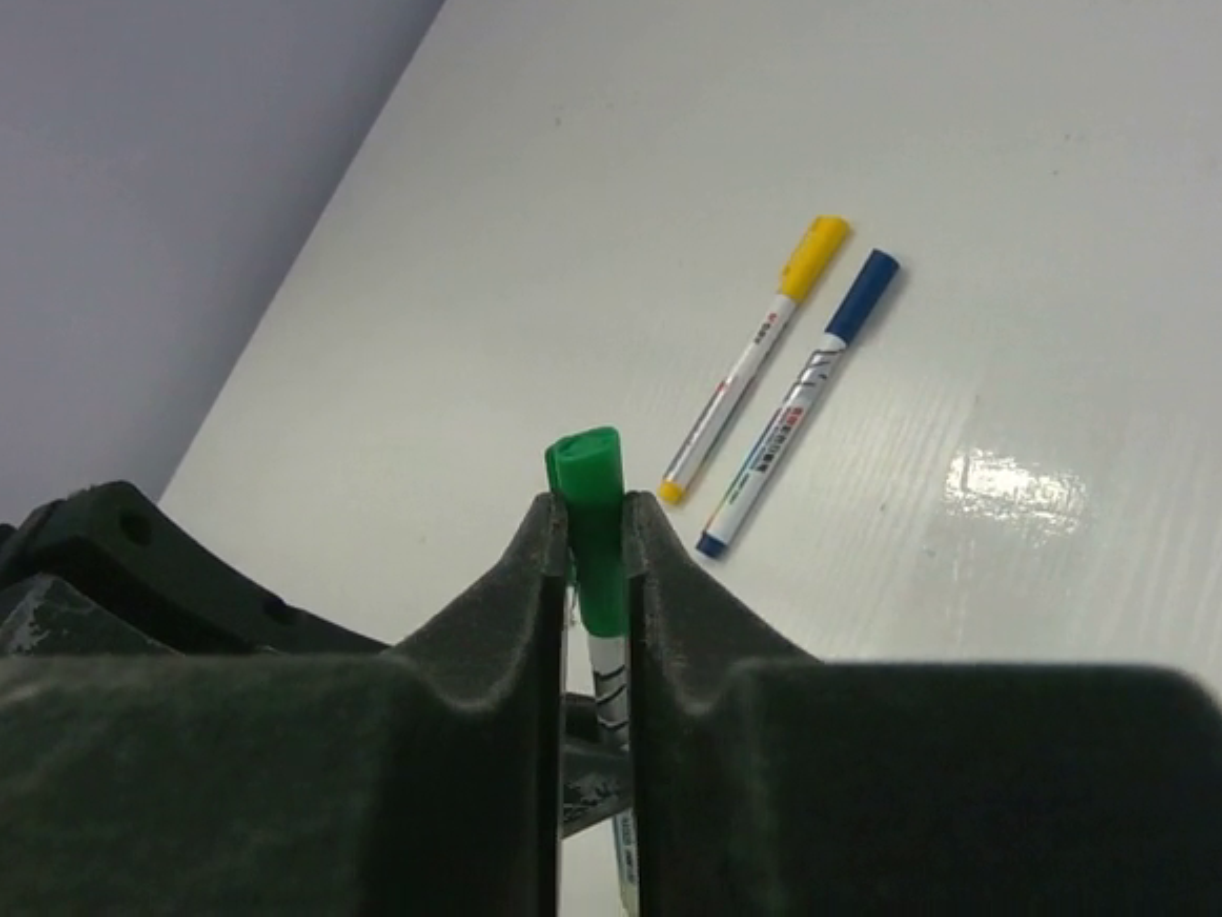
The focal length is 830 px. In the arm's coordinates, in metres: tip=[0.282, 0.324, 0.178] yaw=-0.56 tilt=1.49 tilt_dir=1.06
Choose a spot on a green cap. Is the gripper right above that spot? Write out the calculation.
Green cap: at (585, 459)
Spot straight below the gripper: (596, 511)
Error right in the image ≈ 0.008 m
Error up in the image ≈ 0.003 m
Image right, in the arm's axes = (cos(yaw), sin(yaw)) = (cos(-0.56), sin(-0.56)) = (0.847, -0.531)
Image up, in the arm's axes = (-sin(yaw), cos(yaw)) = (0.531, 0.847)
Move = error right × image right + error up × image up = 0.008 × (0.847, -0.531) + 0.003 × (0.531, 0.847) = (0.008, -0.002) m
Target = tip + move = (0.282, 0.324) + (0.008, -0.002) = (0.290, 0.322) m
Length of the move = √(0.008² + (-0.002)²) = 0.008 m
Lined up (within 0.02 m)? 0.008 < 0.02, so yes
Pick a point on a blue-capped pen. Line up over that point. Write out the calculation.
Blue-capped pen: at (880, 266)
Spot straight below the gripper: (596, 511)
Error right in the image ≈ 0.031 m
Error up in the image ≈ 0.161 m
Image right, in the arm's axes = (cos(yaw), sin(yaw)) = (cos(-0.56), sin(-0.56)) = (0.847, -0.531)
Image up, in the arm's axes = (-sin(yaw), cos(yaw)) = (0.531, 0.847)
Move = error right × image right + error up × image up = 0.031 × (0.847, -0.531) + 0.161 × (0.531, 0.847) = (0.112, 0.120) m
Target = tip + move = (0.282, 0.324) + (0.112, 0.120) = (0.394, 0.444) m
Length of the move = √(0.112² + 0.120²) = 0.164 m
Lined up before the move (within 0.02 m)? 0.164 ≥ 0.02, so no
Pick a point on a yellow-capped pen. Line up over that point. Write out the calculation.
Yellow-capped pen: at (829, 232)
Spot straight below the gripper: (596, 511)
Error right in the image ≈ 0.014 m
Error up in the image ≈ 0.190 m
Image right, in the arm's axes = (cos(yaw), sin(yaw)) = (cos(-0.56), sin(-0.56)) = (0.847, -0.531)
Image up, in the arm's axes = (-sin(yaw), cos(yaw)) = (0.531, 0.847)
Move = error right × image right + error up × image up = 0.014 × (0.847, -0.531) + 0.190 × (0.531, 0.847) = (0.113, 0.153) m
Target = tip + move = (0.282, 0.324) + (0.113, 0.153) = (0.395, 0.477) m
Length of the move = √(0.113² + 0.153²) = 0.190 m
Lined up before the move (within 0.02 m)? 0.190 ≥ 0.02, so no
